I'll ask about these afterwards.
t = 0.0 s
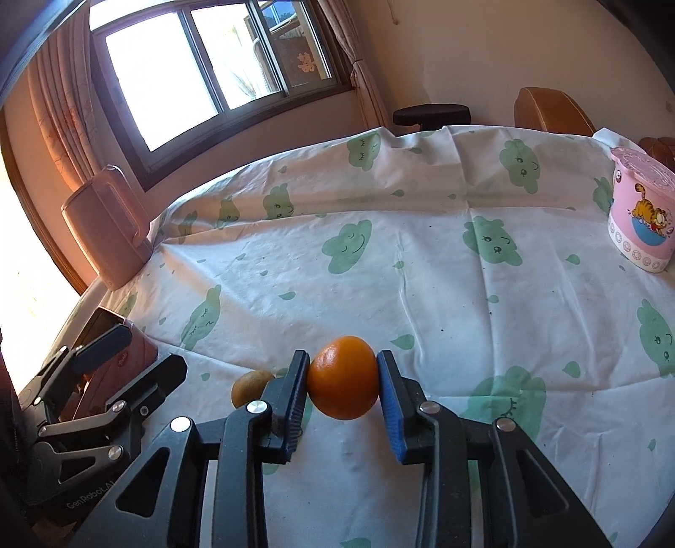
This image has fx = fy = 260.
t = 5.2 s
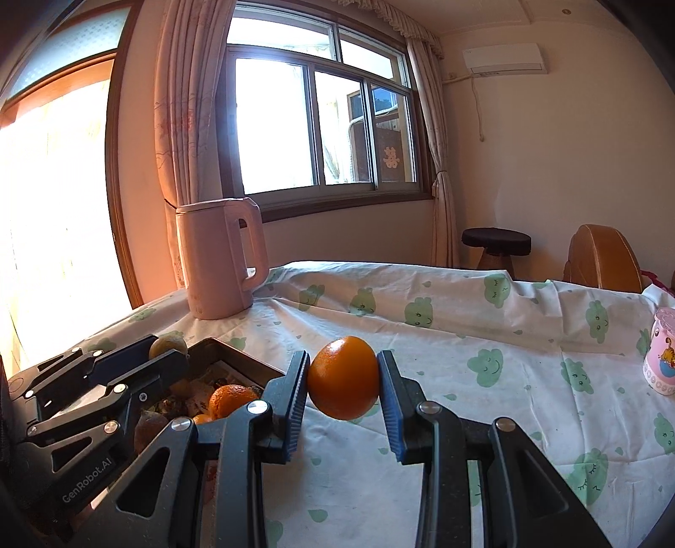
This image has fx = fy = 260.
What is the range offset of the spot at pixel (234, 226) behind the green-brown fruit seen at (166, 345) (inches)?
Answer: 12.0
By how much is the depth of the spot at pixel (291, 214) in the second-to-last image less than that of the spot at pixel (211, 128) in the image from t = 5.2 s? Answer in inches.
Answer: 22.7
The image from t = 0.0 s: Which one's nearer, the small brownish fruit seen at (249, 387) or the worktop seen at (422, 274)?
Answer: small brownish fruit
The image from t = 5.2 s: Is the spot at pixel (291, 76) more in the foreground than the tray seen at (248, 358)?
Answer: No
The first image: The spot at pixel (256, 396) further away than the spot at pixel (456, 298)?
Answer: No
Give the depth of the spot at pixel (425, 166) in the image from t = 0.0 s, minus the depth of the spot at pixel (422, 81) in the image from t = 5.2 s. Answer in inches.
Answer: -54.2
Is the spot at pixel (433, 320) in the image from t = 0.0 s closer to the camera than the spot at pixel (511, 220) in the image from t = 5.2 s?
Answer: Yes
